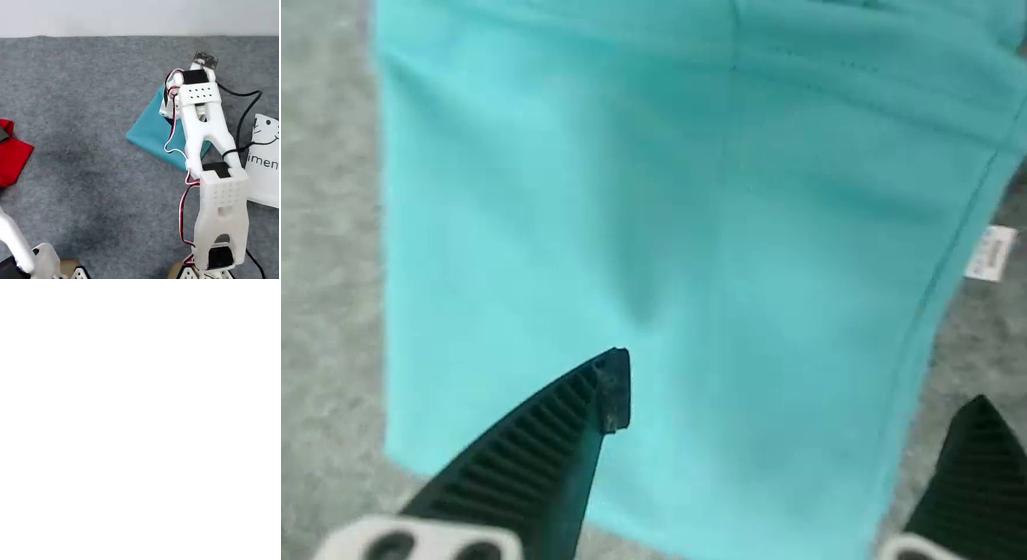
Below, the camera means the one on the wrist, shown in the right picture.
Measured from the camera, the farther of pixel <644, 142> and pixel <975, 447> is pixel <644, 142>.
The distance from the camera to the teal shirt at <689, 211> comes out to 0.141 meters.
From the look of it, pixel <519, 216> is 0.145 meters from the camera.
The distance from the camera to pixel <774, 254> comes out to 0.140 meters.
